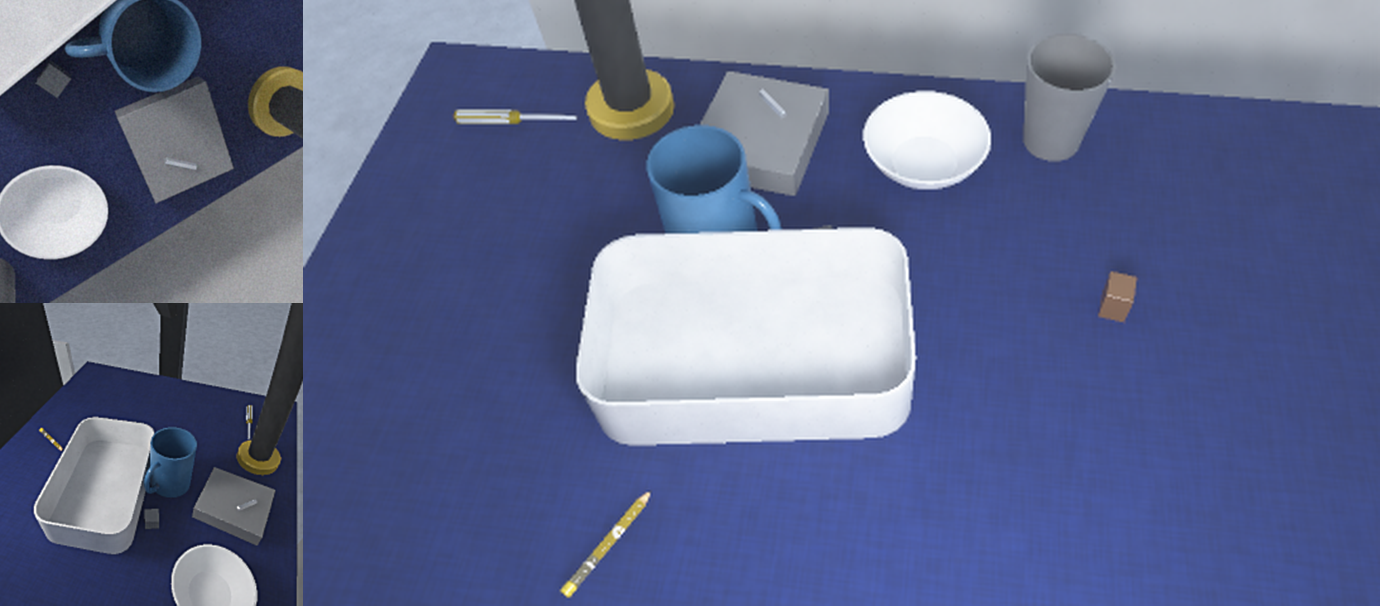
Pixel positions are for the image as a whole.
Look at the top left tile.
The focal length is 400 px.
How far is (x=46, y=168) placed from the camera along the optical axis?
1.505 feet

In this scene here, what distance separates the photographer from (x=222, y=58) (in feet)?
1.606

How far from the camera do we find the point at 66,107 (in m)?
0.478

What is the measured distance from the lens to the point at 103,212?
0.496 meters

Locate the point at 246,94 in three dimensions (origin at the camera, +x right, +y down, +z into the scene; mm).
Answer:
(123, -74, 512)

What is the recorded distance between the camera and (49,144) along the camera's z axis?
490 millimetres

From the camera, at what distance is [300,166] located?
93.6cm

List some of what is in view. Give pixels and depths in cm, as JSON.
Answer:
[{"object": "bowl", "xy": [51, 212], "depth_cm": 51.7}, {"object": "block", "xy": [53, 79], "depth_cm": 43.9}, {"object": "box", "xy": [175, 136], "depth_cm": 48.0}, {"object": "mug", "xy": [146, 41], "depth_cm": 46.3}]

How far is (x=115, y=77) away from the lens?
475 mm

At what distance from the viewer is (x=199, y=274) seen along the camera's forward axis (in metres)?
0.820
